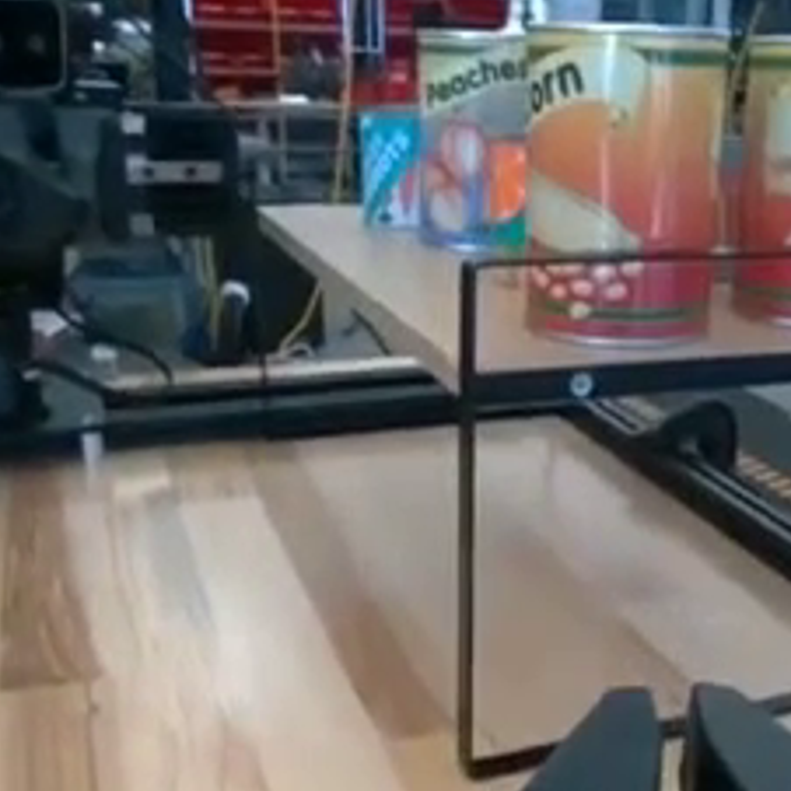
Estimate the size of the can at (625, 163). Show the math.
Physical size ≈ 9.7 cm
Endpoints: (623, 344), (628, 26)
Size in pixels = √((628 − 623)² + (344 − 26)²) = 318 px
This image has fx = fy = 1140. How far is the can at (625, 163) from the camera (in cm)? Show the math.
Distance = focal length × physical size / size in pixels = 1140 × 9.7 / 318 = 34.8 cm
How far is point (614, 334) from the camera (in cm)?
37.5
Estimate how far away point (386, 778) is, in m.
0.398
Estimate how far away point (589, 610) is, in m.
0.521
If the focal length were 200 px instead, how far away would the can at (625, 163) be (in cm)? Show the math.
Distance = focal length × physical size / size in pixels = 200 × 9.7 / 318 = 6.1 cm
